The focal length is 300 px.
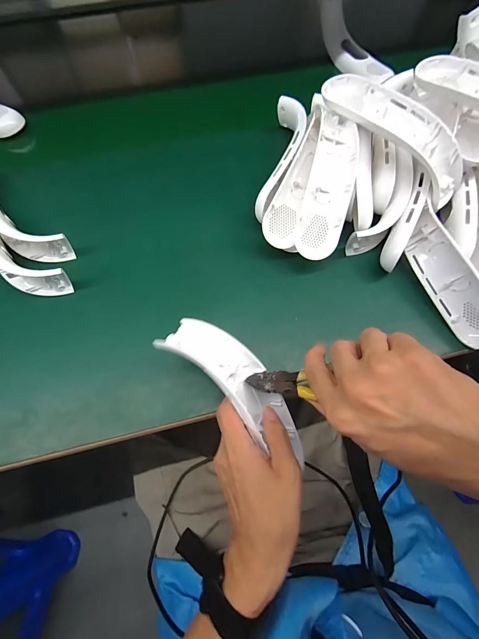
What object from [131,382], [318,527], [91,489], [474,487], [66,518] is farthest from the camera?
[91,489]

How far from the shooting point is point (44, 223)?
15.95 inches

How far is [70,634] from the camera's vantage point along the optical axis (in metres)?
0.859

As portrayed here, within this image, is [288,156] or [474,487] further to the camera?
[288,156]

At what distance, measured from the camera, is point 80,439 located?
1.002ft

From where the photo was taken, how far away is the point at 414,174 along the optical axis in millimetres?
370

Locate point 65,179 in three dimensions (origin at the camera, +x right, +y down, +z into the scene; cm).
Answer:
(-26.8, -21.6, 47.1)

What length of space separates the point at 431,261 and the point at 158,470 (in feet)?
1.730

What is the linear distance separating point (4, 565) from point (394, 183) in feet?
3.807

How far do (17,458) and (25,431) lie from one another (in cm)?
2.5

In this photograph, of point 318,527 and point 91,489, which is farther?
point 91,489

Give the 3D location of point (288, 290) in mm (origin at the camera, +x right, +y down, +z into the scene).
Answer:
(59, -34, 368)

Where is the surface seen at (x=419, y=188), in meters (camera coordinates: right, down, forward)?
(0.214, -0.156, 0.362)

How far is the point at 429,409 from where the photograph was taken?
17.3cm

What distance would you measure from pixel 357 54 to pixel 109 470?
1.377 meters

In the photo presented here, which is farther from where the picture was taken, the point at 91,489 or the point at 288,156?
the point at 91,489

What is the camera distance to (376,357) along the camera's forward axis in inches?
7.81

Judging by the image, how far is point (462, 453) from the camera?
0.165m

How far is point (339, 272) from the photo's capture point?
1.219 ft

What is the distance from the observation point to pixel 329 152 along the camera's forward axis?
1.168 ft

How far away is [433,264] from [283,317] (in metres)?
0.184

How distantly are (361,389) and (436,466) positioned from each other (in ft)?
0.185

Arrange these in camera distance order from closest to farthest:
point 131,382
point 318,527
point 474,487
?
point 474,487, point 131,382, point 318,527
